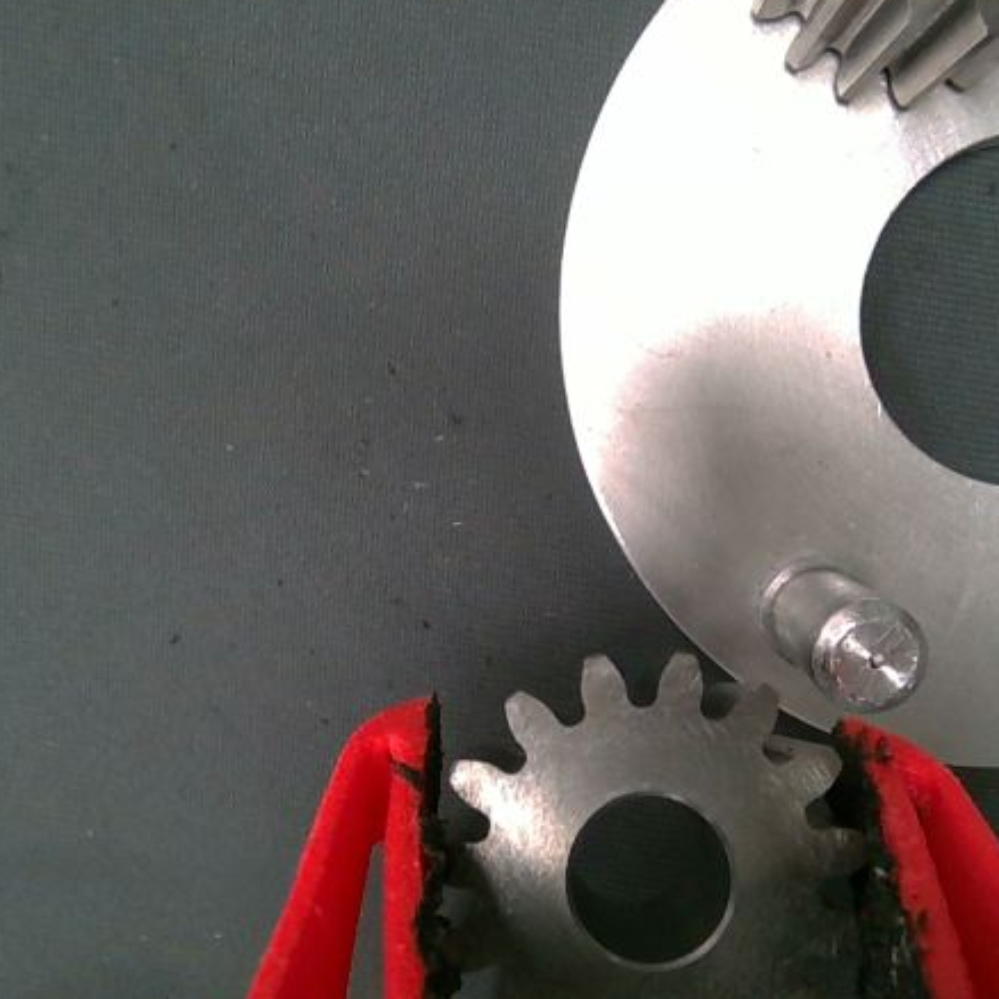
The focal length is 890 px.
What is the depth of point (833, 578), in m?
0.131
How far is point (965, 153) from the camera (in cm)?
13.3
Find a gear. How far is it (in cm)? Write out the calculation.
Pixel: (662, 981)
Edges: (469, 861), (864, 856)
Span in pixels = √((864 − 469)² + (861 − 856)²) = 395 px
Actual span ≈ 3.5 cm
Distance = focal length × actual span ÷ span in pixels = 890 × 3.5 ÷ 395 = 7.9 cm
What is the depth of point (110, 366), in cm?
13.9
